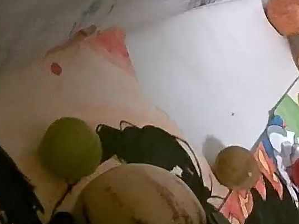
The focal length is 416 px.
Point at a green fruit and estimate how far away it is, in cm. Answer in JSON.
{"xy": [71, 153], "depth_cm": 17.3}
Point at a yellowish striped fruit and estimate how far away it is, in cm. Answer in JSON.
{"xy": [141, 222], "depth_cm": 12.9}
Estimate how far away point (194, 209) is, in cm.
13.8
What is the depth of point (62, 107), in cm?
19.9
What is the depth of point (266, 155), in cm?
30.5
